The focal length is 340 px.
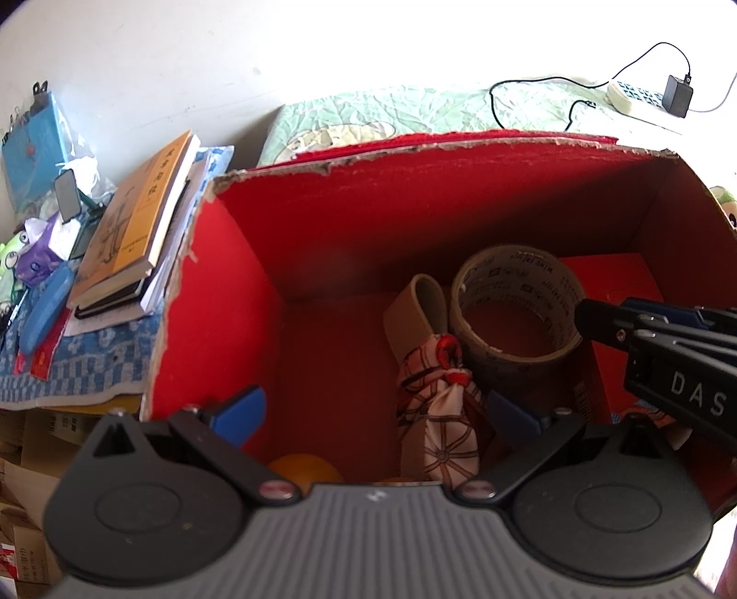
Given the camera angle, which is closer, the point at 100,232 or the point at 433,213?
the point at 433,213

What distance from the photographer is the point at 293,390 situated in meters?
0.23

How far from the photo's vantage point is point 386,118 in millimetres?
421

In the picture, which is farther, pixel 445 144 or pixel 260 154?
pixel 260 154

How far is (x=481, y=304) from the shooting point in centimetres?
25.0

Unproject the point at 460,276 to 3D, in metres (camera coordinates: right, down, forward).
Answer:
(0.047, -0.017, 0.197)

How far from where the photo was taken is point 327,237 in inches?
8.37

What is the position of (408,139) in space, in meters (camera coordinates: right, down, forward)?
(0.015, -0.087, 0.164)

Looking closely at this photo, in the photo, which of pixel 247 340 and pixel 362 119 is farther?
pixel 362 119

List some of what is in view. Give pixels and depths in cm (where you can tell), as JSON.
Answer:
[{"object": "red box", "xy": [221, 295], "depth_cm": 17.1}, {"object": "beige band", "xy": [417, 309]}]

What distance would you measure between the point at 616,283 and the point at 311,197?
0.21 m

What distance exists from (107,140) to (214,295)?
24.90 inches

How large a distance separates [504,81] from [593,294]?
18.22 inches

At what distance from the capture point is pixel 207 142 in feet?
1.75

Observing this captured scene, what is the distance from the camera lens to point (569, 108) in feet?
1.34

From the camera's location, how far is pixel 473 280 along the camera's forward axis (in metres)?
0.22

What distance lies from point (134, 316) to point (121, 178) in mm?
469

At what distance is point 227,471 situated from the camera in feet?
0.21
